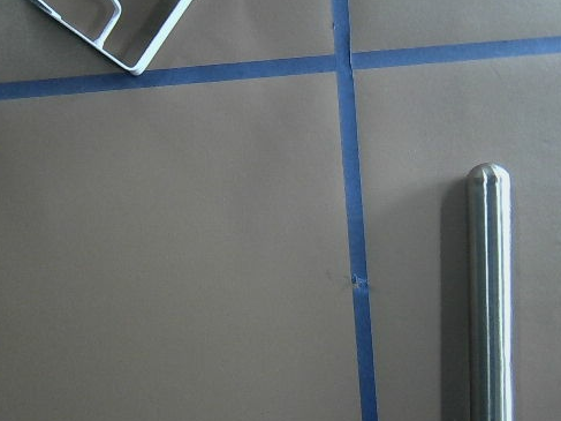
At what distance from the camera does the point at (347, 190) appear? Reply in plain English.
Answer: From the lens, the point at (347, 190) is about 325mm away.
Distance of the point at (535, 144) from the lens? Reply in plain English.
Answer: The point at (535, 144) is at a depth of 332mm.
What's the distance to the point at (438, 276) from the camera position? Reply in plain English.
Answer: In this image, the depth of the point at (438, 276) is roughly 330mm.
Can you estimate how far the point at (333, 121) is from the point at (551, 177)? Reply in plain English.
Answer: Measured in 3D, the distance from the point at (551, 177) to the point at (333, 121) is 137mm.
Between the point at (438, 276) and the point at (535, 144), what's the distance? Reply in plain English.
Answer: Going straight from the point at (438, 276) to the point at (535, 144) covers 98mm.
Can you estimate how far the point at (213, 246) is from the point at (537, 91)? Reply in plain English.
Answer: The vector from the point at (537, 91) to the point at (213, 246) has a length of 215mm.
